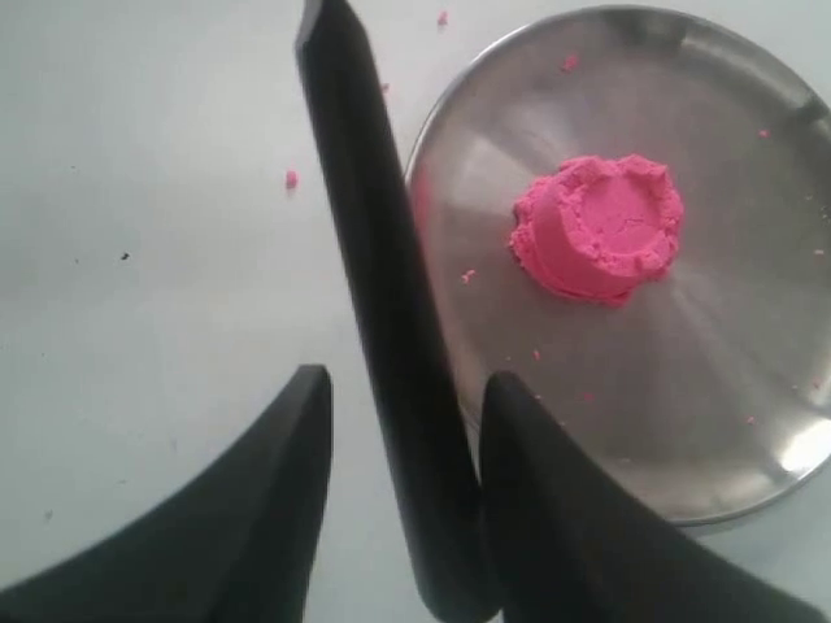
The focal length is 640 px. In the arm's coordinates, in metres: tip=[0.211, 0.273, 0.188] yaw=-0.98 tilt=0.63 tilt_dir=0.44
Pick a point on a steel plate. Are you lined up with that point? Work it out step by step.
Steel plate: at (694, 388)
Where the gripper would land if it went straight down: (361, 450)
Error right in the image ~ 0.167 m
Error up in the image ~ 0.033 m
Image right, in the arm's axes = (cos(yaw), sin(yaw)) = (cos(-0.98), sin(-0.98)) = (0.557, -0.830)
Image up, in the arm's axes = (-sin(yaw), cos(yaw)) = (0.830, 0.557)
Move = error right * image right + error up * image up = 0.167 * (0.557, -0.830) + 0.033 * (0.830, 0.557) = (0.120, -0.120) m
Goal = tip + move = (0.211, 0.273) + (0.120, -0.120) = (0.331, 0.153) m
Length of the move = sqrt(0.120**2 + (-0.120)**2) = 0.170 m
Lined up (within 0.02 m)? 0.170 >= 0.02, so no
